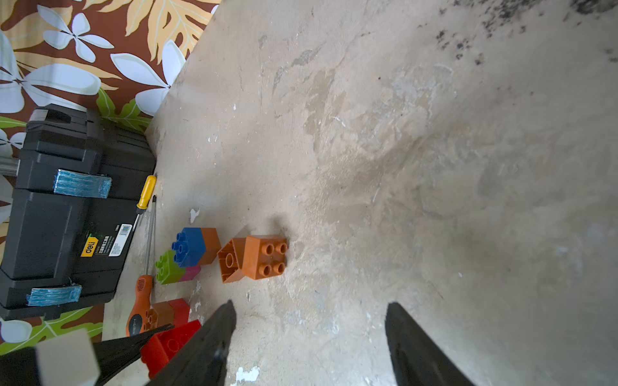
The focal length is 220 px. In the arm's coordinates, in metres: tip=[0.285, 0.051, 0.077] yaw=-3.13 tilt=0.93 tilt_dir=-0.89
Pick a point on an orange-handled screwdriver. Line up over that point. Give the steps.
Orange-handled screwdriver: pixel (140, 300)
Where the gripper would land: (374, 291)
Offset right in the image ≈ -0.418 m
Offset up in the image ≈ -0.064 m
Image right, in the arm's axes = (cos(yaw), sin(yaw)) = (cos(-3.13), sin(-3.13)) = (-1.000, -0.012)
Image up, in the arm's axes = (-sin(yaw), cos(yaw)) = (0.012, -1.000)
Move = offset right × image right + offset up × image up = -0.418 × (-1.000, -0.012) + (-0.064) × (0.012, -1.000) = (0.417, 0.069) m
Goal = tip + move = (0.285, 0.051) + (0.417, 0.069) = (0.702, 0.120) m
Distance to move = √(0.417² + 0.069²) = 0.423 m
Lined up already (within 0.02 m)? 0.423 ≥ 0.02, so no
